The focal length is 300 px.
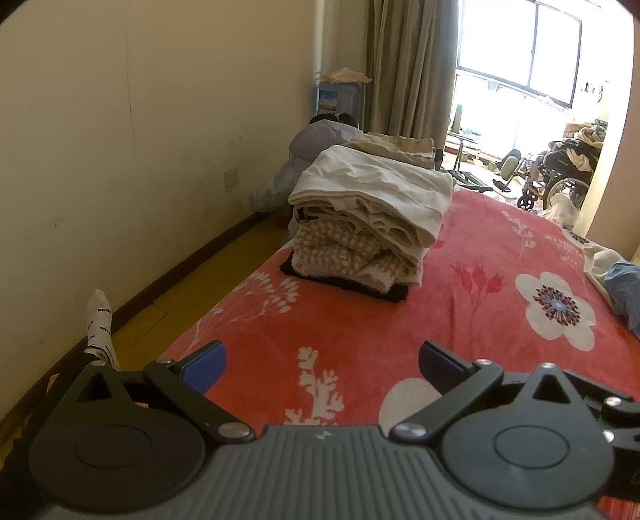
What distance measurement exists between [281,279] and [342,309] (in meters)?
0.118

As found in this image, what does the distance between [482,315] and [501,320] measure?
0.120ft

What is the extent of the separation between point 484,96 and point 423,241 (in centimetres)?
307.2

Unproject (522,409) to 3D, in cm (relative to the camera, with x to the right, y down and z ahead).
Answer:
(5.3, 3.4, 6.0)

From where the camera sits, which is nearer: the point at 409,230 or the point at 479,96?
the point at 409,230

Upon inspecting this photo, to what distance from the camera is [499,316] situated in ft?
1.446

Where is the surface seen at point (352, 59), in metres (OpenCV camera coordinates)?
(0.201, -1.377, 1.526)

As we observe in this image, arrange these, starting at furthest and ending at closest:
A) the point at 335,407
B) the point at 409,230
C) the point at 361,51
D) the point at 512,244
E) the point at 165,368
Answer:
the point at 361,51, the point at 512,244, the point at 409,230, the point at 335,407, the point at 165,368

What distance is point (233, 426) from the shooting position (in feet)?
0.207

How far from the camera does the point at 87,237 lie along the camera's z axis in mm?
783

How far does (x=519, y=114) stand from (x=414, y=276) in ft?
10.272

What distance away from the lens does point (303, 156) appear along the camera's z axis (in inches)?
40.60

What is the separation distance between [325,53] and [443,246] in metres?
1.614

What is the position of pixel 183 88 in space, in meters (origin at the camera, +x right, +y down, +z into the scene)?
(-0.519, -0.722, 0.891)

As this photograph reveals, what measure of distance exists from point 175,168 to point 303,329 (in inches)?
38.03

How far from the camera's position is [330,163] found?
1.536 ft

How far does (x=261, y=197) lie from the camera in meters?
1.231

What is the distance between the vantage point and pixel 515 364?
14.59 inches

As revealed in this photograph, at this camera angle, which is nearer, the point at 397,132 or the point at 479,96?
the point at 397,132

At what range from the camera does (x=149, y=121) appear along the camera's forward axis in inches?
33.13

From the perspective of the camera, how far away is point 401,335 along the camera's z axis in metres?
0.409

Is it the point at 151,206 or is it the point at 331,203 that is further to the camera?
the point at 151,206

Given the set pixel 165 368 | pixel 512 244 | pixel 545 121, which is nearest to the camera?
pixel 165 368
